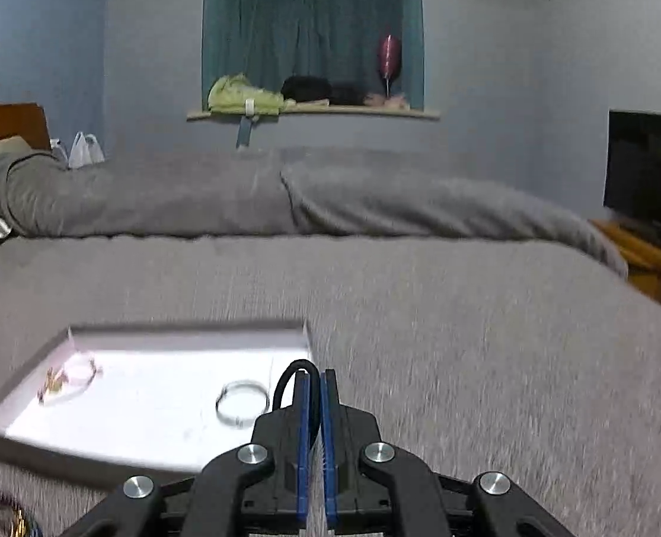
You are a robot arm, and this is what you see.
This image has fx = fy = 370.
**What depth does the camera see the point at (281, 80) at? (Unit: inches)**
101.1 in.

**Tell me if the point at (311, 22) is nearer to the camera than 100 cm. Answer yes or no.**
no

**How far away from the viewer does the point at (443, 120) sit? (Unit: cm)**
The depth is 216.5 cm.

